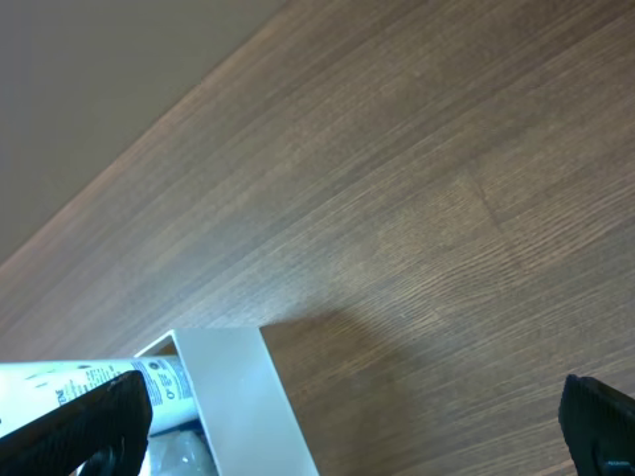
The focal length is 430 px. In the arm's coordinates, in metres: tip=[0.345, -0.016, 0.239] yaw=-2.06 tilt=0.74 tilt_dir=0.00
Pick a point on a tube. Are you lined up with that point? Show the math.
Tube: pixel (13, 392)
Where the gripper would land if it went straight down: (500, 348)
Error right in the picture ≈ -0.239 m
Error up in the picture ≈ -0.023 m
Picture right, in the arm's axes = (cos(yaw), sin(yaw)) = (cos(-2.06), sin(-2.06)) = (-0.470, -0.883)
Picture up, in the arm's axes = (-sin(yaw), cos(yaw)) = (0.883, -0.470)
Move = error right × picture right + error up × picture up = -0.239 × (-0.470, -0.883) + (-0.023) × (0.883, -0.470) = (0.092, 0.222) m
New position = tip + move = (0.345, -0.016) + (0.092, 0.222) = (0.437, 0.206) m
Distance to move = √(0.092² + 0.222²) = 0.240 m
Lined up (within 0.02 m)? 0.240 ≥ 0.02, so no
